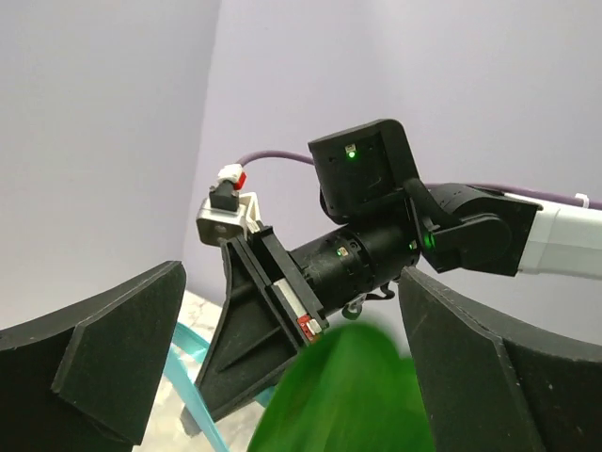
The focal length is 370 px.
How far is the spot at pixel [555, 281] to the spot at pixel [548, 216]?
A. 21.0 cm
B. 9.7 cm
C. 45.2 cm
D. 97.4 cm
C
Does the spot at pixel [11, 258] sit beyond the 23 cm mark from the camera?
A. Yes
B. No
A
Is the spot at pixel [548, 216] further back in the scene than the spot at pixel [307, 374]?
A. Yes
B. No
A
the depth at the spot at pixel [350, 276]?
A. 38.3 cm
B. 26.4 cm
B
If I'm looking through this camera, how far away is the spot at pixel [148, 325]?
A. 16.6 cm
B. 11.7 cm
B
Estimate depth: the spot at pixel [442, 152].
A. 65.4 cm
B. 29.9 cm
A
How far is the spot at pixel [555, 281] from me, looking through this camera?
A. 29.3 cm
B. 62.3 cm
B
